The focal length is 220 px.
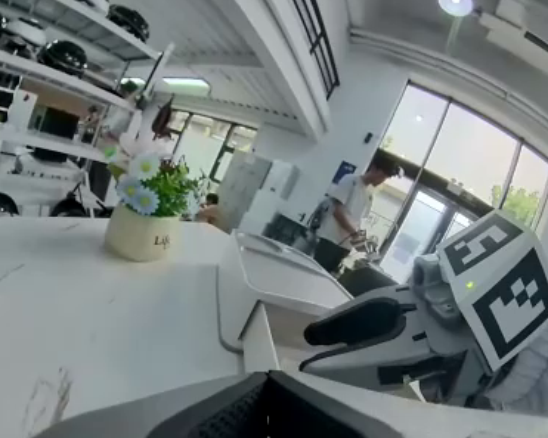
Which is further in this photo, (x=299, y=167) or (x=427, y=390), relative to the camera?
(x=299, y=167)

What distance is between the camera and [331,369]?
0.129 meters

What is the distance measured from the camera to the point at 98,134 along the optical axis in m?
1.657

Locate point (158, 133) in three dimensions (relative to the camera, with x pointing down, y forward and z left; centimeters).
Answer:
(-77.0, 180.0, 98.2)

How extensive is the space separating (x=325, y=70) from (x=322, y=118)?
874 millimetres

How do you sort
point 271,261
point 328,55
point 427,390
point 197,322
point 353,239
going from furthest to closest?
point 328,55
point 353,239
point 271,261
point 197,322
point 427,390

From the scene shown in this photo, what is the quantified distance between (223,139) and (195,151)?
80.2 centimetres

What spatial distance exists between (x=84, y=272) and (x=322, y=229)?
1.739 m

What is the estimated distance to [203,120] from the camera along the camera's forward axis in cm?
533.9

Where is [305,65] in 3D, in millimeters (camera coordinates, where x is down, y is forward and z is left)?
(-1945, 2614, -388)

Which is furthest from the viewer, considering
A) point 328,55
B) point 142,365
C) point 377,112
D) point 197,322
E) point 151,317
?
point 377,112

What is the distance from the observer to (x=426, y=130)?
369.2 cm

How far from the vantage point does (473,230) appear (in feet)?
0.443

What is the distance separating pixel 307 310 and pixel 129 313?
7.87 inches

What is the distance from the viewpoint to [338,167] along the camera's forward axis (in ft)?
13.157

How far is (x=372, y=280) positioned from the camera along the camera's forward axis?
1.283 meters

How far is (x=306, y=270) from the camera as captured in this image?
38.2cm

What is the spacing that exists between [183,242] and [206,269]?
0.119 metres

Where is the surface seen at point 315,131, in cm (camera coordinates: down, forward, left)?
(-155.9, 391.7, -72.7)

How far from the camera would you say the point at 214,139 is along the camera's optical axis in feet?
17.010

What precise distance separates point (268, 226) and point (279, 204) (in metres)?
0.455

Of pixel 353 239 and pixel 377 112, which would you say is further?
pixel 377 112

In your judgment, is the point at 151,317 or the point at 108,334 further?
the point at 151,317
